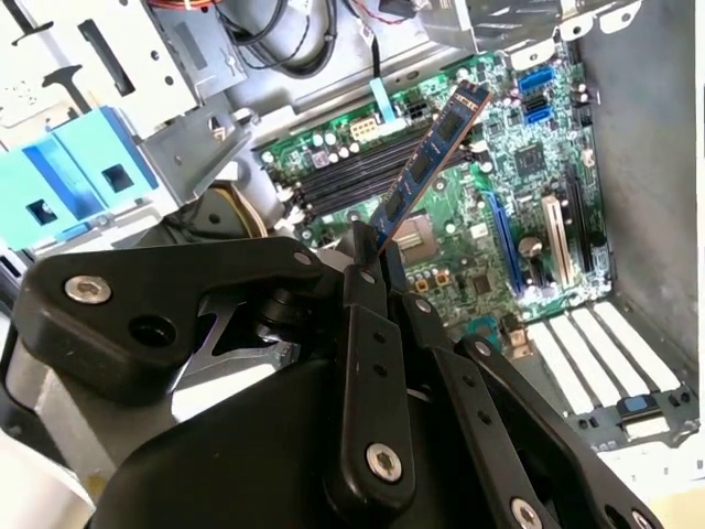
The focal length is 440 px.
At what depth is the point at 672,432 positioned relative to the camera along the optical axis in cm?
28.4

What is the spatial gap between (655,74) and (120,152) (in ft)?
0.907

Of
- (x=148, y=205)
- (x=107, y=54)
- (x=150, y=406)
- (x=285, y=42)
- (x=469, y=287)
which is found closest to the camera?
(x=150, y=406)

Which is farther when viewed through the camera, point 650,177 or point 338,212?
point 338,212

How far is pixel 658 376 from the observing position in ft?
1.058

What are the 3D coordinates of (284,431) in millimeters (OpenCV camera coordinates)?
(-10, 26, 68)

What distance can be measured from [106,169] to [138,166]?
0.048 feet

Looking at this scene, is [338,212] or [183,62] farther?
[338,212]

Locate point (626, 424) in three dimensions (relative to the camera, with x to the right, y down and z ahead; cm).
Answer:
(18.8, 11.0, 29.6)

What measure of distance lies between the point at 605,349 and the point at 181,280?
0.376 m

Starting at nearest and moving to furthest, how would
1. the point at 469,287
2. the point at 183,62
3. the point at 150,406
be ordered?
1. the point at 150,406
2. the point at 183,62
3. the point at 469,287

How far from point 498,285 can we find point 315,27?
0.863 ft

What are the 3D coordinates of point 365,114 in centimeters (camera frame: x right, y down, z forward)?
(1.0, -11.1, 32.3)

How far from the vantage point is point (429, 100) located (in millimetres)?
319

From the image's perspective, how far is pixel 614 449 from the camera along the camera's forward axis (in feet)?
0.923

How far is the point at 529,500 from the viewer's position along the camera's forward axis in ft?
0.218

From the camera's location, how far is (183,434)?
0.060 metres

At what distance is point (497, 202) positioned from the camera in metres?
0.354

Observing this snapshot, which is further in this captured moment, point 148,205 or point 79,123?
point 148,205

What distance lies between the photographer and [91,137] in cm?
18.3

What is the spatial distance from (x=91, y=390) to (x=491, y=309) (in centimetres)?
38.7

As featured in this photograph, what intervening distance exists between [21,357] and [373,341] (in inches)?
2.38

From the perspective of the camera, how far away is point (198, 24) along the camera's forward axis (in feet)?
0.852
